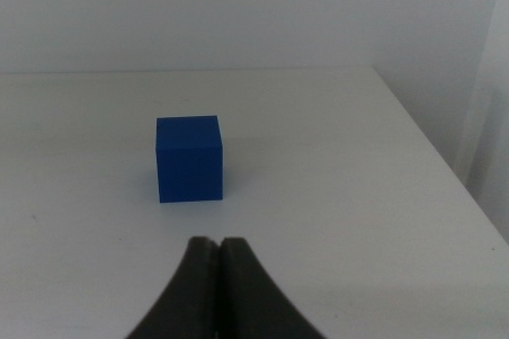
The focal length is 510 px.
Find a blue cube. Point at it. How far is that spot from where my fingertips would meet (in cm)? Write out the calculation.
Where the fingertips would meet: pixel (215, 276), depth ≈ 11.9 cm
Blue cube: pixel (189, 160), depth ≈ 38.4 cm
Ahead = object depth − fingertip depth = 38.4 − 11.9 = 26.5 cm
Right of the fingertips ≈ -0.3 cm
Down from the fingertips ≈ -1.6 cm
Distance = √(ahead² + right² + down²) = √(26.5² + (-0.3)² + (-1.6)²) = 26.5 cm
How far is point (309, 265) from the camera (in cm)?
33.9
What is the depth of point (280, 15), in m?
0.625
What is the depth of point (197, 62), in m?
0.655
